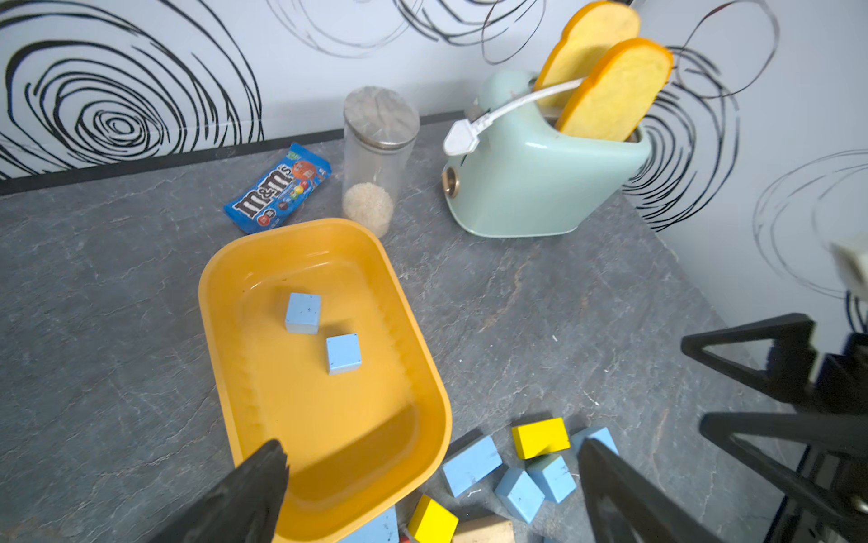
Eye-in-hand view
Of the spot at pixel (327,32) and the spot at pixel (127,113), the spot at pixel (327,32) is higher.
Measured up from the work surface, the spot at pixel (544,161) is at 14.9cm.
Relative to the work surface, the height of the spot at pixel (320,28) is 11.0cm.
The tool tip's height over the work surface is 23.8cm.
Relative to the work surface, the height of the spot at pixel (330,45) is 9.2cm.
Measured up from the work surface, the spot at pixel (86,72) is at 7.0cm.
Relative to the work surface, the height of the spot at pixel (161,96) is 4.3cm.
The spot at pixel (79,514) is 0.0cm above the work surface.
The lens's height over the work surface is 34.1cm.
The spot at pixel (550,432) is 1.5cm above the work surface.
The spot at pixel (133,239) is 0.0cm above the work surface.
